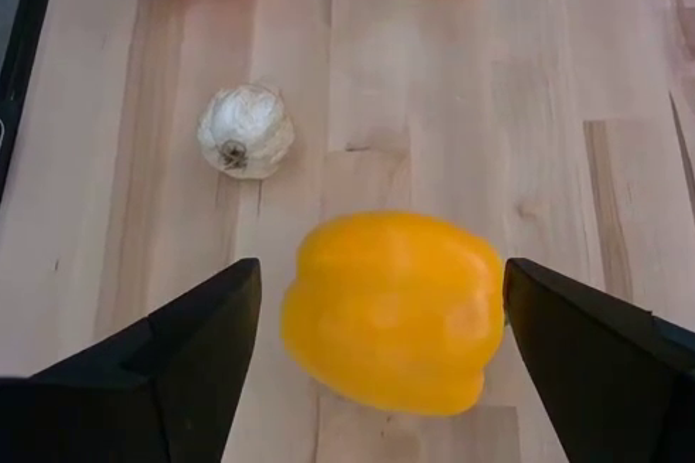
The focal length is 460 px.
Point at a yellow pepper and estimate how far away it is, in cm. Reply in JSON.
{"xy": [392, 306], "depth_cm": 15.2}
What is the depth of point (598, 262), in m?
0.213
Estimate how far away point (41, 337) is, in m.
0.234
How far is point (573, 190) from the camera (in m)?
0.224
